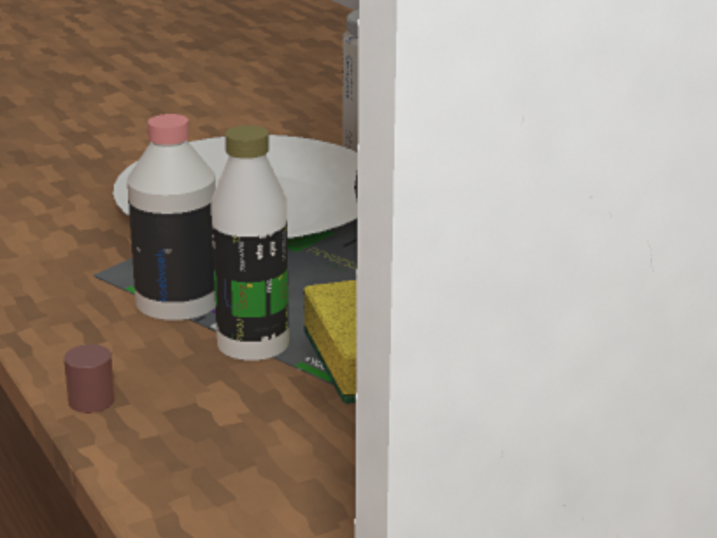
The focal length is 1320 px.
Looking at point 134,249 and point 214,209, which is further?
point 134,249

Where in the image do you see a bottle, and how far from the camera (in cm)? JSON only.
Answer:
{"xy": [172, 225], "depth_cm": 96.9}

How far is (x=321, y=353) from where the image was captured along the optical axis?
943 mm

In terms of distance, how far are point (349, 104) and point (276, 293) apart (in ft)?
1.280

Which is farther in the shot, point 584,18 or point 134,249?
point 134,249

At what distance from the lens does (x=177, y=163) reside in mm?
963

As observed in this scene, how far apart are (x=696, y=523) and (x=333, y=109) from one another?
3.180 feet

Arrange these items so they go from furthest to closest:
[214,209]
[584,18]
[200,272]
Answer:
1. [200,272]
2. [214,209]
3. [584,18]

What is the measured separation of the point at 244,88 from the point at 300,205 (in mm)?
357

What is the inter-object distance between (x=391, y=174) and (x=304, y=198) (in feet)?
2.709

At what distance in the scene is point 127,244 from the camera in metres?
1.128

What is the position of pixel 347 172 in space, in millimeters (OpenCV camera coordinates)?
(-10, -90, 1232)

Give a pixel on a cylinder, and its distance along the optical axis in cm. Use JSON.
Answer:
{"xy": [90, 379], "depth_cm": 87.7}

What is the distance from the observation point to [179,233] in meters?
0.973

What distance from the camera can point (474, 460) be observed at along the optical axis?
1.460ft

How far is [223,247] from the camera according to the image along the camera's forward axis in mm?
919

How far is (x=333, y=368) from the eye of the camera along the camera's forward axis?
0.914 m

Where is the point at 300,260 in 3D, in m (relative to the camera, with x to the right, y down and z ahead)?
(-0.048, -0.007, 1.100)

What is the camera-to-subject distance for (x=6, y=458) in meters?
1.895
